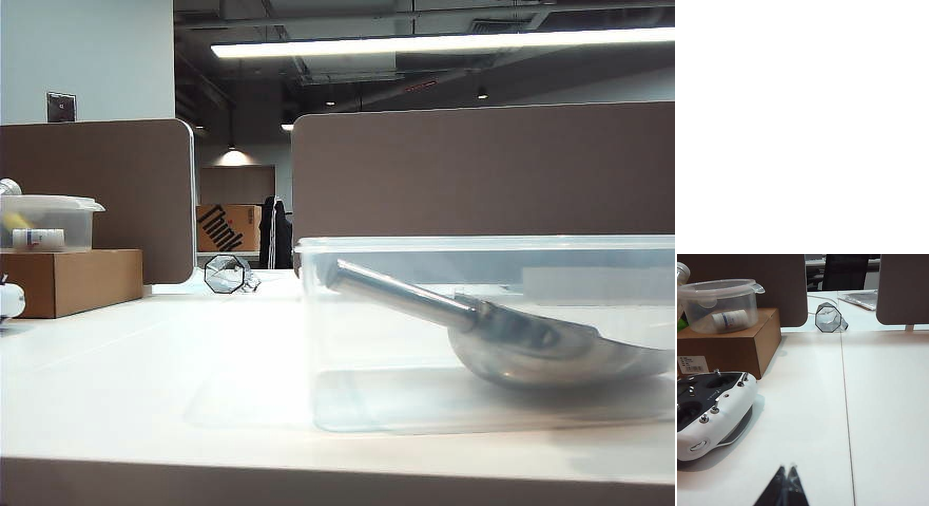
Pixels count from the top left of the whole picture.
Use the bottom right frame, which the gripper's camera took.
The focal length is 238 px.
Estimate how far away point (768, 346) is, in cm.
55.7
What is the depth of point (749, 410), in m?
0.38
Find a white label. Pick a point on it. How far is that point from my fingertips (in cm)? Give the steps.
Where the fingertips would meet: pixel (787, 476), depth ≈ 9.5 cm
White label: pixel (693, 363), depth ≈ 49.2 cm
Forward = object depth - fingertip depth = 49.2 - 9.5 = 39.7 cm
Right of the fingertips ≈ -23.4 cm
Down from the fingertips ≈ -7.2 cm
Total distance = √(forward² + right² + down²) = √(39.7² + (-23.4)² + (-7.2)²) = 46.6 cm
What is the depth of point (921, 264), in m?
0.60
